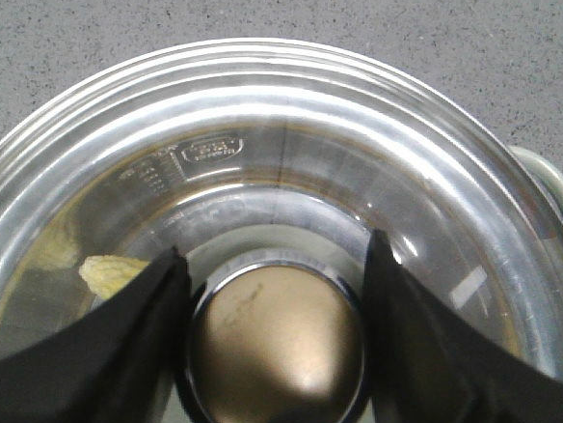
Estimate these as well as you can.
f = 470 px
For this image, is the camera closer to the spot at pixel (x=524, y=8) or not, when compared with the spot at pixel (x=519, y=175)?
A. No B. Yes
-> A.
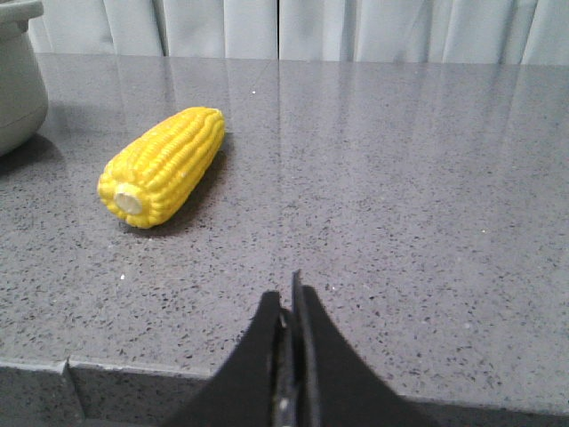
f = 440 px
For this image, is the camera closer to the spot at pixel (x=227, y=145) or not, when compared with the spot at pixel (x=387, y=304)?
A. Yes B. No
-> B.
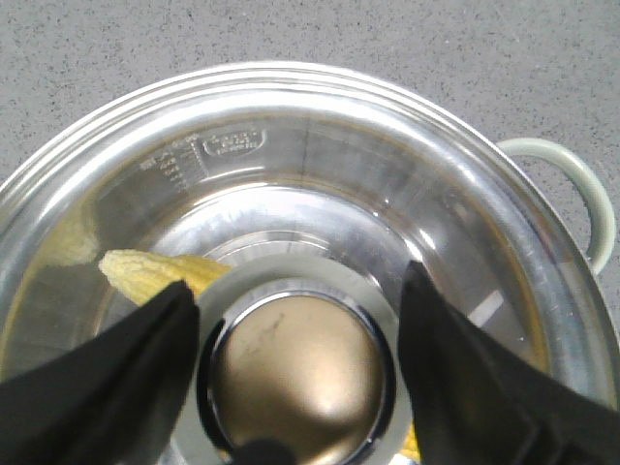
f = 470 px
For this image, is the camera closer to the spot at pixel (x=223, y=59) or not, when compared with the spot at pixel (x=576, y=401)?
A. Yes B. No
-> B.
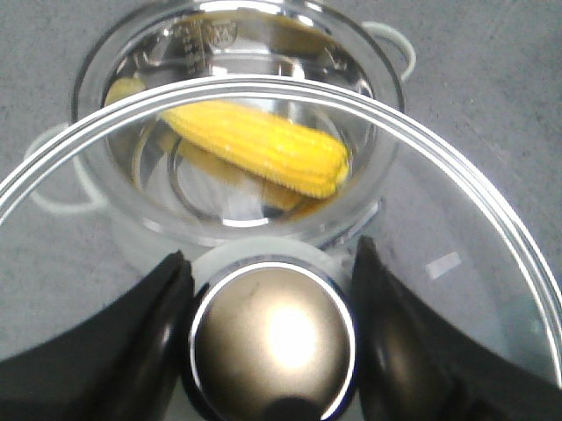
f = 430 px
For this image, is the camera closer to the spot at pixel (x=510, y=364) or not, when compared with the spot at pixel (x=293, y=332)?
A. Yes B. No
-> A.
